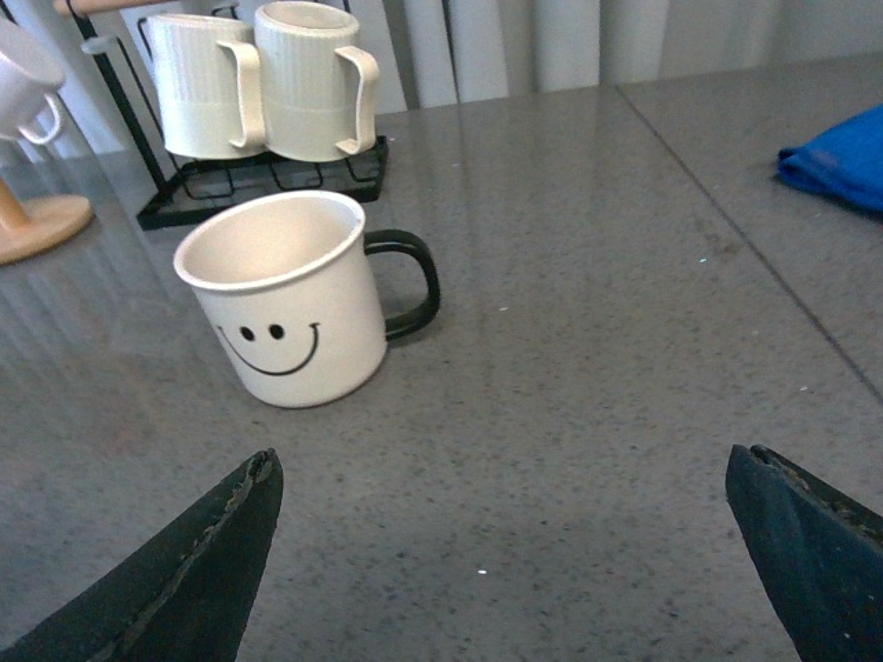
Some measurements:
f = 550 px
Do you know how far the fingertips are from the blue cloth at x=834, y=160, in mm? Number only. 408
